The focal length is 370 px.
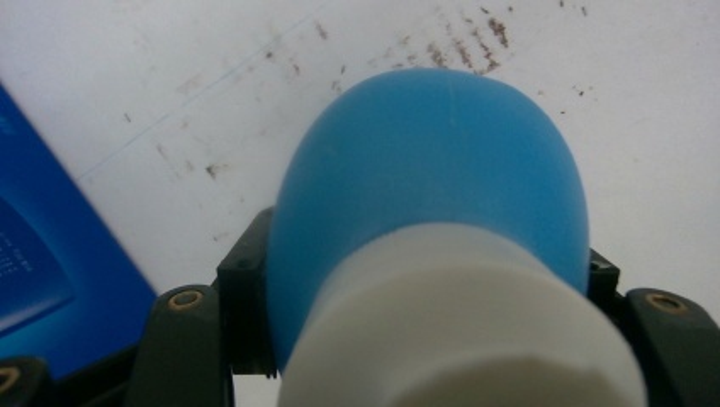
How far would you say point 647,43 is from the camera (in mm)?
193

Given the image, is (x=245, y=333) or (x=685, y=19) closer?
(x=245, y=333)

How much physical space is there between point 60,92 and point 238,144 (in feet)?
0.361

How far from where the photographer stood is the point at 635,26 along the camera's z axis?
192 millimetres

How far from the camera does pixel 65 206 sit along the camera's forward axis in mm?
212

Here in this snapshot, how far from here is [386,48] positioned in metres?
0.202

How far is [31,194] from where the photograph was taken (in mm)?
197

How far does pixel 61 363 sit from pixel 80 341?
13mm

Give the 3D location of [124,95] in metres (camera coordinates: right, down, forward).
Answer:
(-0.138, -0.064, 0.215)

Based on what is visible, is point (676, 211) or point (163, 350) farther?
point (676, 211)

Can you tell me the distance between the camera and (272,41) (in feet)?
0.669

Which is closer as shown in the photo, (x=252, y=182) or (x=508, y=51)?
(x=508, y=51)

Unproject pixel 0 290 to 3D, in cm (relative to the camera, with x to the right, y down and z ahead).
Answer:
(-16.0, 3.9, 16.3)

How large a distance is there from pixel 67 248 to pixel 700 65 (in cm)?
35.4

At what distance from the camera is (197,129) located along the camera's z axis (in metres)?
0.217

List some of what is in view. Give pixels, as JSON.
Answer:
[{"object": "blue bottle", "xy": [430, 185]}]

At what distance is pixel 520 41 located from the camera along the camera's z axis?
0.197 meters

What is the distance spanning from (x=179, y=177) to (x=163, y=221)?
31 mm
